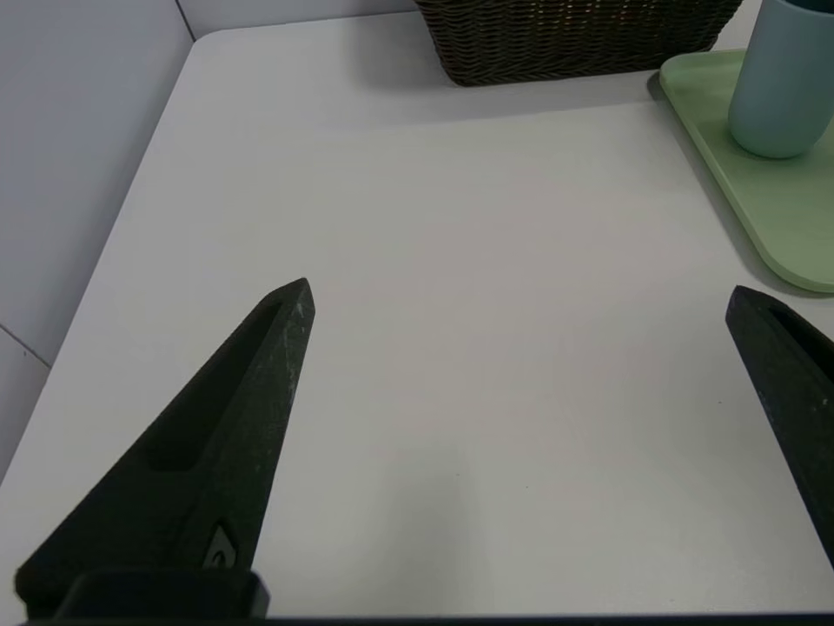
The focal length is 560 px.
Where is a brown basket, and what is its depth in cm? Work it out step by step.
Pixel: (505, 40)
Opposite edges: (434, 43), (712, 43)
Apparent size = 712 − 434 = 278 px
Physical size ≈ 23.9 cm
Distance = focal length × physical size / apparent size = 560 × 23.9 / 278 = 48.1 cm
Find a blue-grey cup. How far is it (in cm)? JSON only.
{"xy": [814, 33], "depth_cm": 32.7}
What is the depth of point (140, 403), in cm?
30.6
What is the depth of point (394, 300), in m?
0.343
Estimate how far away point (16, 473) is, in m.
0.284
